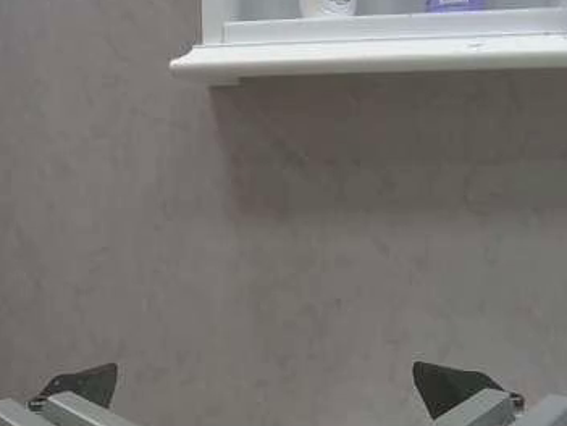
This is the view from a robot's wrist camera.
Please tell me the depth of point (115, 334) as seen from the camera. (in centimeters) 63.9 centimeters
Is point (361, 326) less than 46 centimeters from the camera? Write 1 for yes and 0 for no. 0
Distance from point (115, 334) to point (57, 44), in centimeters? 29.8 centimeters
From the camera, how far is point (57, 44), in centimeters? 60.9 centimeters
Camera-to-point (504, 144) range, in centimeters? 57.0 centimeters
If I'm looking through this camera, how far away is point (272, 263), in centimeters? 61.0 centimeters
